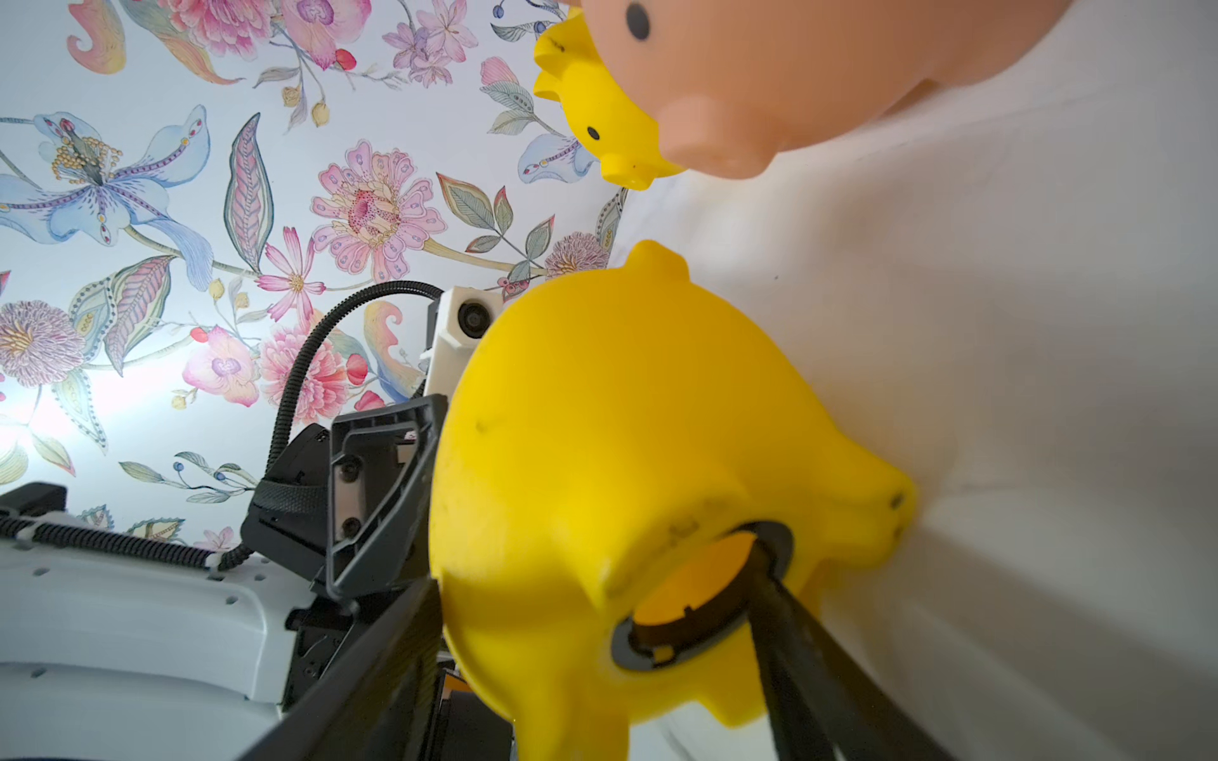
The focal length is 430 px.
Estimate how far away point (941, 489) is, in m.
0.085
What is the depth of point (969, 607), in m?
0.076
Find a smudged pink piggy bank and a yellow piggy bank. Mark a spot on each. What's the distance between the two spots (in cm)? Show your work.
Smudged pink piggy bank: at (755, 77), depth: about 8.9 cm
Yellow piggy bank: at (619, 429), depth: about 7.2 cm
Gap in the image plane: about 7.2 cm
Depth gap = 8.9 - 7.2 = 1.7 cm
Total distance = sqrt(gap in the image plane^2 + depth gap^2) = sqrt(7.2^2 + 1.7^2) = 7.4 cm
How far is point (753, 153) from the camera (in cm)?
10.5
